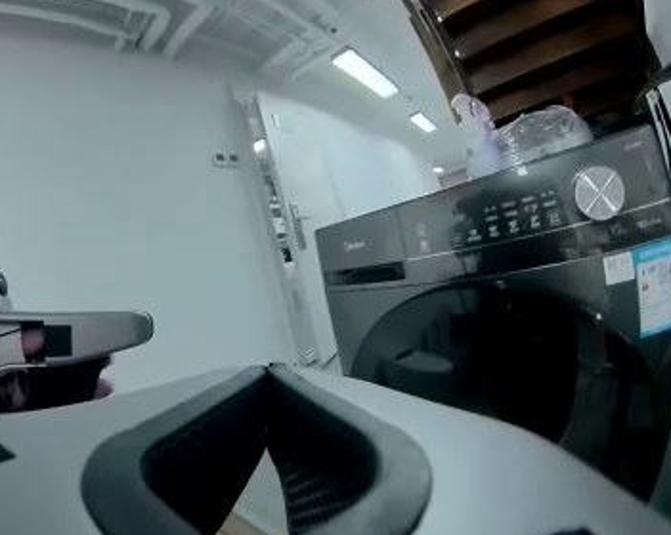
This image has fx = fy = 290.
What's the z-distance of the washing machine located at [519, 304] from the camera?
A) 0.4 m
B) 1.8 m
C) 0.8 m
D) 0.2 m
A)
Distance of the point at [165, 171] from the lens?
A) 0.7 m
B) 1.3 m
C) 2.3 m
B)
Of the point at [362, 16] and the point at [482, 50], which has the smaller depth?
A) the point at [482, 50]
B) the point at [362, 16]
A)
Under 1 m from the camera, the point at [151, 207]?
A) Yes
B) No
B)
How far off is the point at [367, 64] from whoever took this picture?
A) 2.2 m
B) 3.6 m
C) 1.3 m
A)
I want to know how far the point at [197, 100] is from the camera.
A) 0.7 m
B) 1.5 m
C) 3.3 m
B)
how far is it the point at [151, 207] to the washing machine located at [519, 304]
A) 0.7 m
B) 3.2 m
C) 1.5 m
C)
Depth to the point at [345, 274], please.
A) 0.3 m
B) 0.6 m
B)
